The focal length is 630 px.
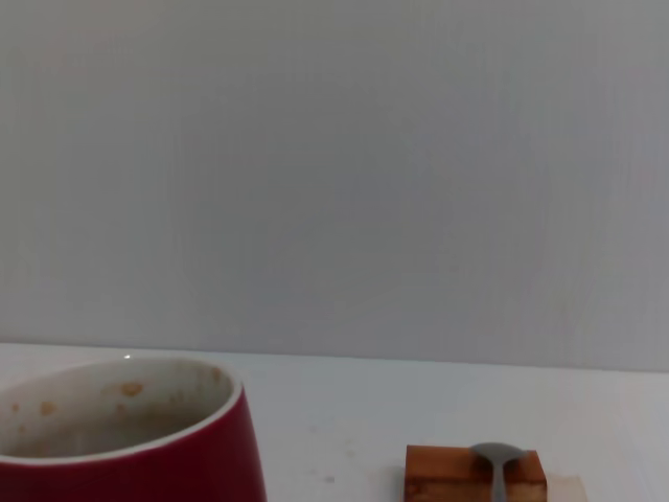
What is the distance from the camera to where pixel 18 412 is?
0.658ft

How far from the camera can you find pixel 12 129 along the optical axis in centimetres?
47.0

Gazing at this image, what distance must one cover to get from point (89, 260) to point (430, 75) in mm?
289

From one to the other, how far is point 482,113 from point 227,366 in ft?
0.81

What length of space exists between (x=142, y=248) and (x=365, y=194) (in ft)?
0.57

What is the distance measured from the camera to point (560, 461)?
325 mm

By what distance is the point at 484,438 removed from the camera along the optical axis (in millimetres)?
349

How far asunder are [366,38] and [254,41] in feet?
0.24

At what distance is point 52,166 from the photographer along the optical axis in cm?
47.3

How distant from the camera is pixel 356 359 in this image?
46.8cm

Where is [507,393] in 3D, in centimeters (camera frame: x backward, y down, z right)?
(-40.6, 9.0, 10.6)

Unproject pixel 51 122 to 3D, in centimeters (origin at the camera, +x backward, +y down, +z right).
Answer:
(-46.3, -9.4, -21.0)

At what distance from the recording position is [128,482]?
0.506 ft

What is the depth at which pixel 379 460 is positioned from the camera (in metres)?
0.33

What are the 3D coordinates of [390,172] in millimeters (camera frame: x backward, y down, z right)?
(-429, -55, 33)

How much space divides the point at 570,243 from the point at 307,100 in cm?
19.9

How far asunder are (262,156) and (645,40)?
25.1cm

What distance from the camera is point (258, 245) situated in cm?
46.0
